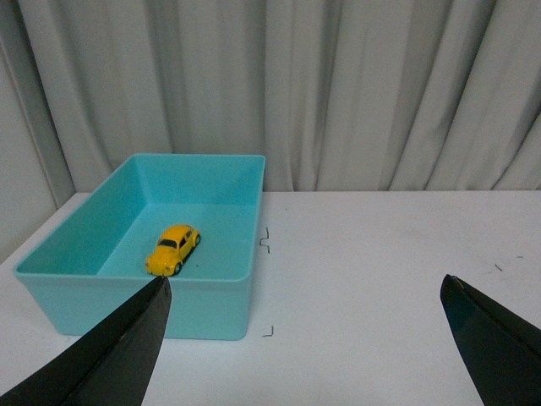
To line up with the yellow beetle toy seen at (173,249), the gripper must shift left.
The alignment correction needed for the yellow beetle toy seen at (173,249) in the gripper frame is 14 centimeters to the left and 20 centimeters down.
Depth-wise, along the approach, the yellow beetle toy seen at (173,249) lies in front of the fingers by 28 centimeters.
